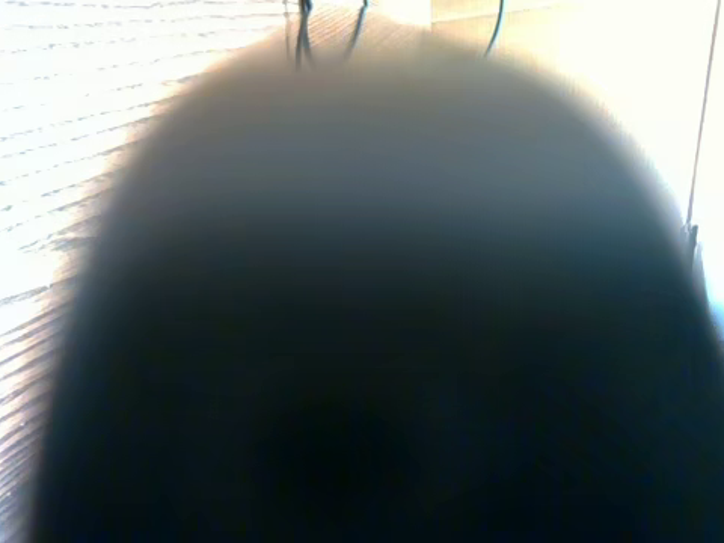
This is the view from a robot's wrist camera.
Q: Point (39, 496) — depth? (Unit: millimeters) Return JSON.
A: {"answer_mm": 159}
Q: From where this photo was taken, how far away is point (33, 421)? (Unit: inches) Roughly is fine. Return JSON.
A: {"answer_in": 6}
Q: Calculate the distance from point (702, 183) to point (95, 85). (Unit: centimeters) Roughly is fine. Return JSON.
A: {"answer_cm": 93}
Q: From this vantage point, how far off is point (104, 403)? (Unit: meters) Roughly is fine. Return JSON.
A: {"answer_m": 0.17}
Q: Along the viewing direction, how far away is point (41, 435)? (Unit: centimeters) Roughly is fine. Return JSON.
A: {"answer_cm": 16}
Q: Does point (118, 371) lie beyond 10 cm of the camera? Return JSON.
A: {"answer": true}
